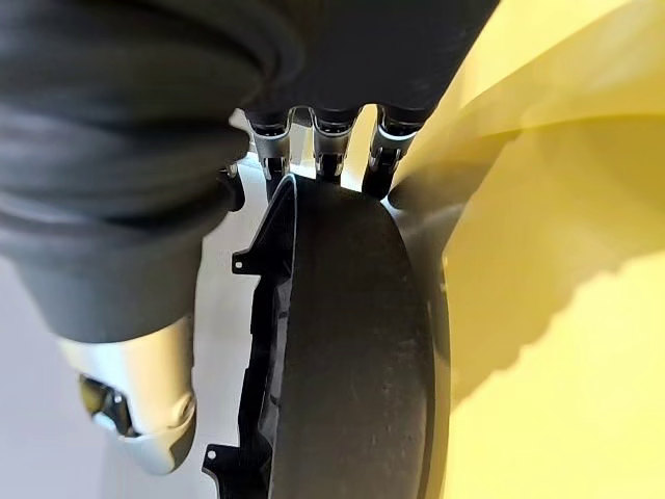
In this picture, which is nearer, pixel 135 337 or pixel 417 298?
pixel 135 337

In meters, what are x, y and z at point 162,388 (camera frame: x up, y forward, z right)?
(-0.028, 0.074, -0.035)

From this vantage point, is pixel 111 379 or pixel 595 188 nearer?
pixel 111 379

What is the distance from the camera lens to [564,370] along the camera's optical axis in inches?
3.92

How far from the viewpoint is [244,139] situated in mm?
59

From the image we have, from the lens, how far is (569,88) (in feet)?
0.392

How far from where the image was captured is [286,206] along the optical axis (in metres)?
0.147

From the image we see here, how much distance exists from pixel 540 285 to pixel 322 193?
8.1 centimetres

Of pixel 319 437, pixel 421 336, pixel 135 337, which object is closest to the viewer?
pixel 135 337

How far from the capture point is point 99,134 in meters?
0.043

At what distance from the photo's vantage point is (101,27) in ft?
0.122

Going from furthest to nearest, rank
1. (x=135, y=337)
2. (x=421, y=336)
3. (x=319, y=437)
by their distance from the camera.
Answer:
1. (x=421, y=336)
2. (x=319, y=437)
3. (x=135, y=337)

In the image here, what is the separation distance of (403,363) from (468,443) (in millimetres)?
35

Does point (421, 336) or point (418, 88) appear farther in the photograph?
point (421, 336)

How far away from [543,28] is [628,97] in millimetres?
50

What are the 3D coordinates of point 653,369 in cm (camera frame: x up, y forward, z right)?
(-2.8, 8.6, 8.9)

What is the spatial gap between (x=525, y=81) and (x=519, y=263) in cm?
7.6

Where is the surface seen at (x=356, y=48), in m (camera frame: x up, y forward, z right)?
(0.045, 0.068, 0.008)

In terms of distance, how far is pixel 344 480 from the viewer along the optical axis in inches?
3.65

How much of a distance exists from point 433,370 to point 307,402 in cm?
5.6

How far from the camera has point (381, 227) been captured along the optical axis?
0.421 feet

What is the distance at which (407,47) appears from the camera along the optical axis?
0.069 m

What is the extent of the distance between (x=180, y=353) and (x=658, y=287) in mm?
125
